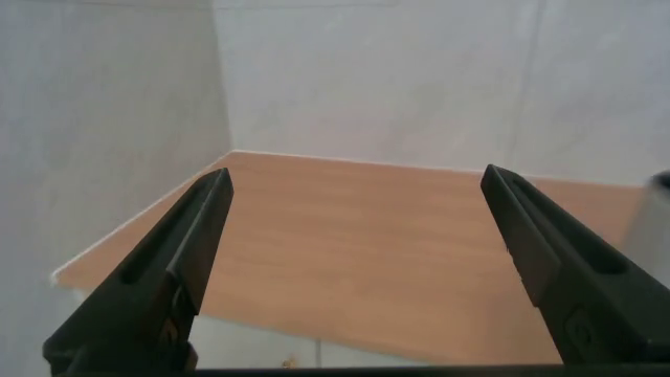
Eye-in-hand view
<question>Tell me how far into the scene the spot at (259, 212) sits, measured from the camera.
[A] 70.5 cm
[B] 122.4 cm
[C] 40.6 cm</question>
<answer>A</answer>
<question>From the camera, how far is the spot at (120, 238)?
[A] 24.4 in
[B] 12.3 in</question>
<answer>A</answer>
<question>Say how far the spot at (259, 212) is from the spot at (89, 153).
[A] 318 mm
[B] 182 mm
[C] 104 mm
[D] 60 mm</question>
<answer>A</answer>
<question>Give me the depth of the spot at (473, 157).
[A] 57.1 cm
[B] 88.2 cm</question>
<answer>B</answer>
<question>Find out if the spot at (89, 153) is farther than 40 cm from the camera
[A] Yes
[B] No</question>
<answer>A</answer>
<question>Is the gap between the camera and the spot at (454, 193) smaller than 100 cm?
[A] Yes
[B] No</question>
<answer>A</answer>
